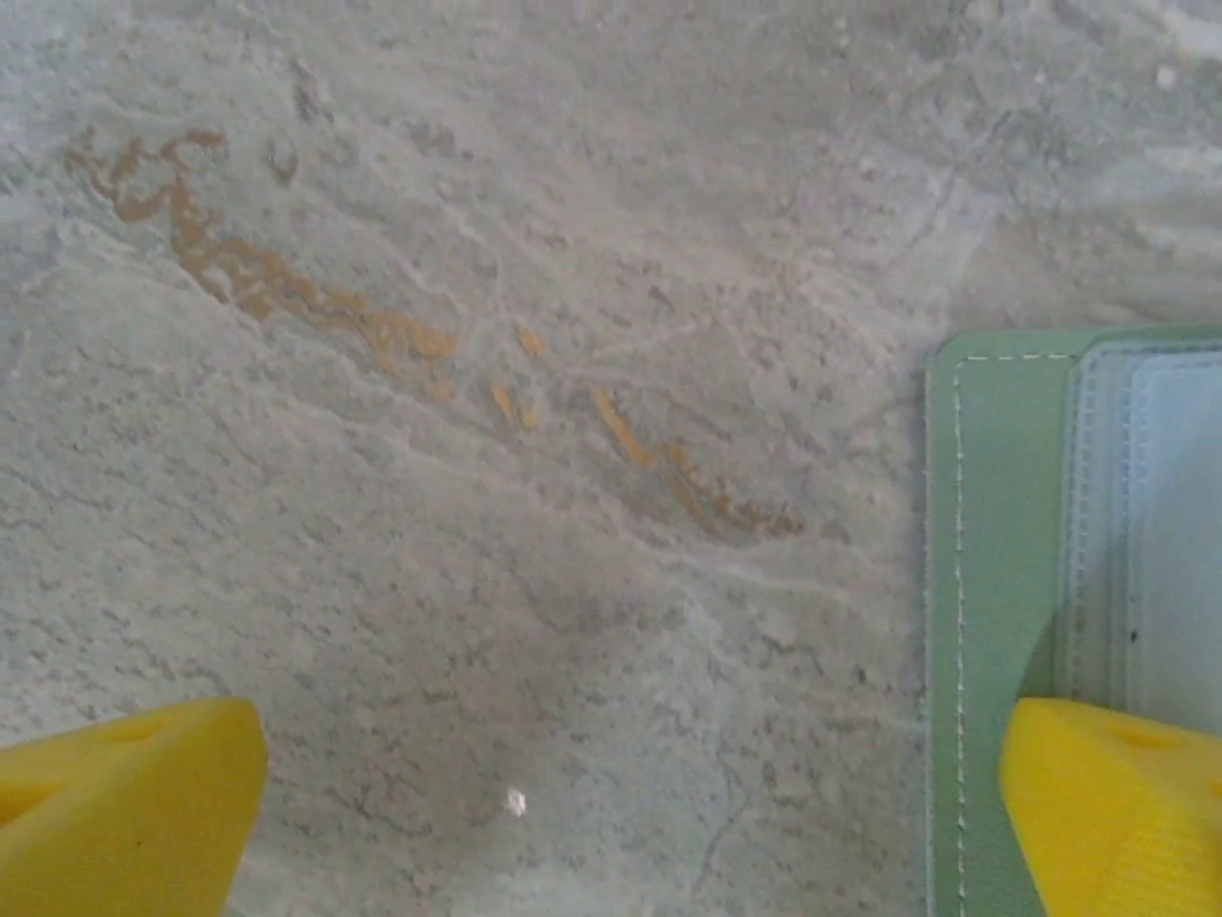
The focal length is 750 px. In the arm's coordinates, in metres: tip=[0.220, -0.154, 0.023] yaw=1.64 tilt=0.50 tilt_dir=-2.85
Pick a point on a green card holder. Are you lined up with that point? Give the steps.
Green card holder: pixel (1062, 530)
Where the gripper would land: (640, 715)
Error right in the picture: about 0.053 m
Error up in the picture: about 0.026 m
Picture right, in the arm's axes = (cos(yaw), sin(yaw)) = (cos(1.64), sin(1.64)) = (-0.069, 0.998)
Picture up, in the arm's axes = (-sin(yaw), cos(yaw)) = (-0.998, -0.069)
Move = error right * picture right + error up * picture up = 0.053 * (-0.069, 0.998) + 0.026 * (-0.998, -0.069) = (-0.030, 0.051) m
Goal = tip + move = (0.220, -0.154) + (-0.030, 0.051) = (0.190, -0.103) m
Length of the move = sqrt((-0.030)^2 + 0.051^2) = 0.059 m
Lined up (within 0.02 m)? 0.059 >= 0.02, so no
